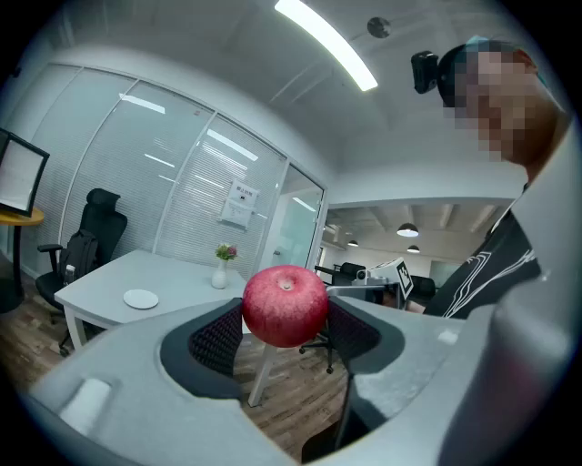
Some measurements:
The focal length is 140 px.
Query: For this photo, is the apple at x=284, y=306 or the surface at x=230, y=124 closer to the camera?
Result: the apple at x=284, y=306
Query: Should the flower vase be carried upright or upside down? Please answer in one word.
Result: Upright
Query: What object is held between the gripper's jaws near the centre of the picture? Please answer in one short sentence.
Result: It is a red apple.
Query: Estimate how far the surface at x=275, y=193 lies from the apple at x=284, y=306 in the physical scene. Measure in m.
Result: 1.80 metres
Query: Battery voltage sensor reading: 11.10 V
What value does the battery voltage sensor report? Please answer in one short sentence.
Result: The battery voltage sensor reports 11.10 V.
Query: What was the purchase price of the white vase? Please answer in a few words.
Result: Cannot be determined from the photo.
